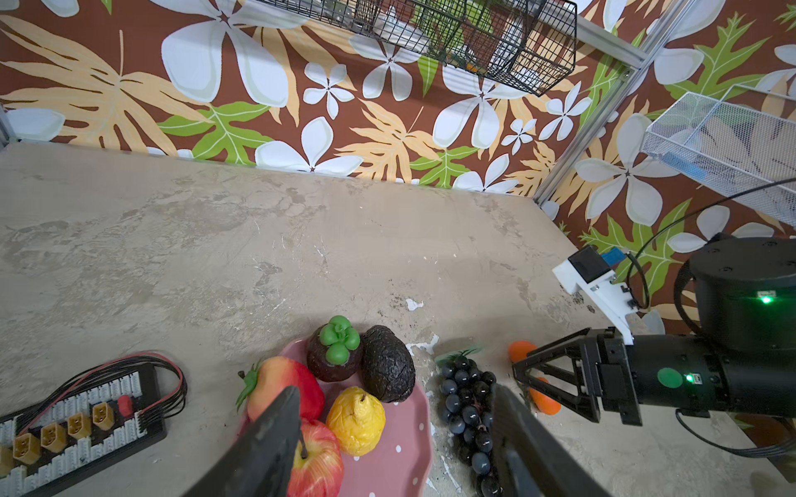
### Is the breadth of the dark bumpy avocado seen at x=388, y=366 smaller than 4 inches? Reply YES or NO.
YES

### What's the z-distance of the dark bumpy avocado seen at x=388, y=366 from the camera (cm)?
29.5 centimeters

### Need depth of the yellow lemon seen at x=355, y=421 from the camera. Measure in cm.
25.5 centimeters

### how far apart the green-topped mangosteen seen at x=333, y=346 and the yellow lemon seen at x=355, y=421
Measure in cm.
6.9 centimeters

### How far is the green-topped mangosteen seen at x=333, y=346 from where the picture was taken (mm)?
287 millimeters

